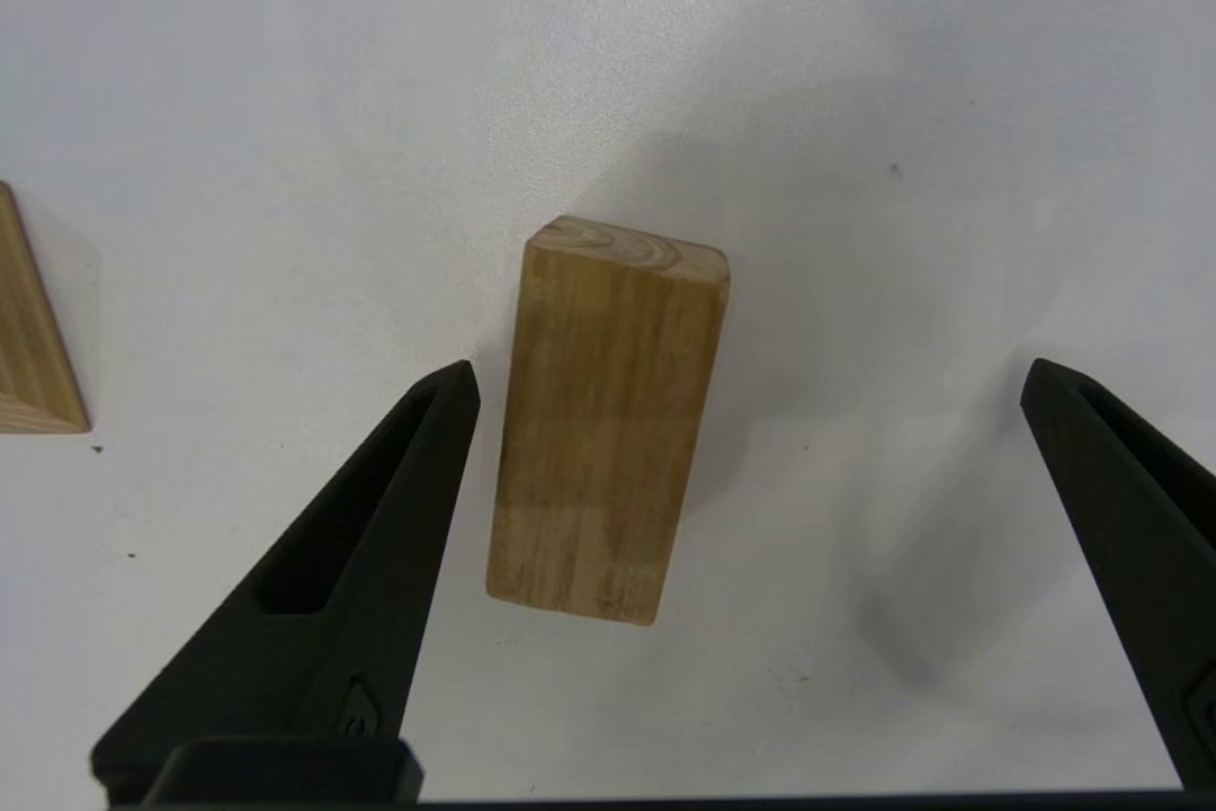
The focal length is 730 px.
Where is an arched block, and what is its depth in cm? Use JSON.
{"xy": [607, 422], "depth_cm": 10.7}
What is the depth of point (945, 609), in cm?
15.6
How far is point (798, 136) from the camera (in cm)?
12.0
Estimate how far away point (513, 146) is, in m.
0.121
